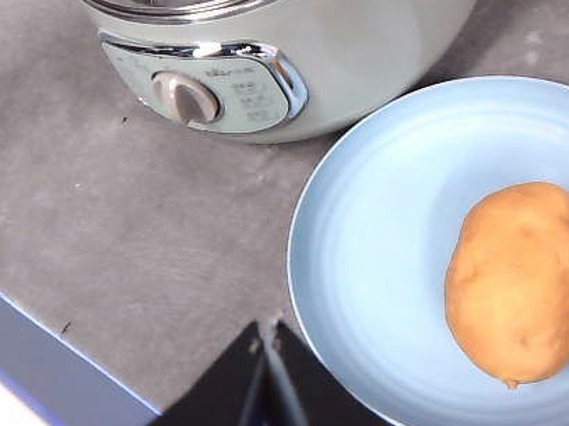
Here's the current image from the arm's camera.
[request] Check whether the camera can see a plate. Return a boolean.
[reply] true
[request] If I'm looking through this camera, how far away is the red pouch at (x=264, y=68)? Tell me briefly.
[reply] This image doesn't seem to have a red pouch in it.
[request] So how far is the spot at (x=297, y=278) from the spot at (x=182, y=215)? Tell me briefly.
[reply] distance from the spot at (x=297, y=278) to the spot at (x=182, y=215) is roughly 105mm
